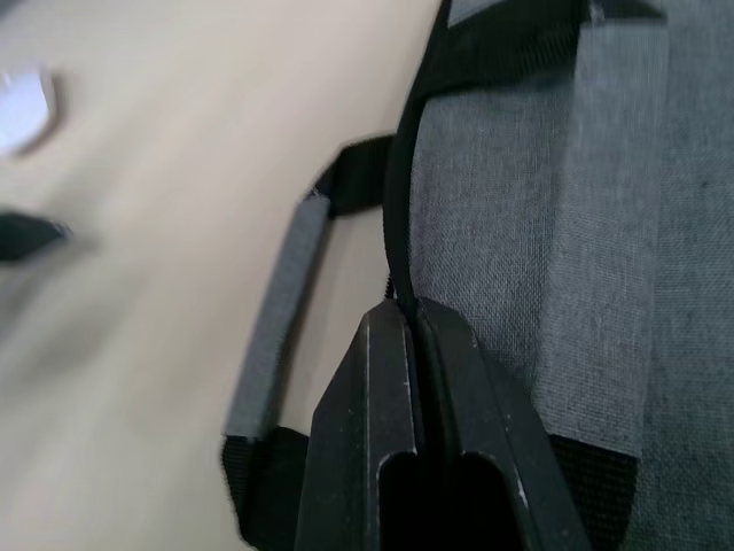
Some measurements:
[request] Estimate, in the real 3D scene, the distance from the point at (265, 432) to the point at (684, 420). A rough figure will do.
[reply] About 4 inches.
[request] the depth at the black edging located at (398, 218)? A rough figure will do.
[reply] About 5 inches.
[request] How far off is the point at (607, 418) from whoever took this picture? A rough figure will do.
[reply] About 3 inches.
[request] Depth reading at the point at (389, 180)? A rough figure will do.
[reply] About 5 inches.
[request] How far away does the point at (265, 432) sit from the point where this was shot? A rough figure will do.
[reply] About 5 inches.
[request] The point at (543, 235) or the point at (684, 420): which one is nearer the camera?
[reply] The point at (684, 420).
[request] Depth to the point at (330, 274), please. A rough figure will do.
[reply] About 6 inches.
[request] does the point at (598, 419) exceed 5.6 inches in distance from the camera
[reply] Nope.
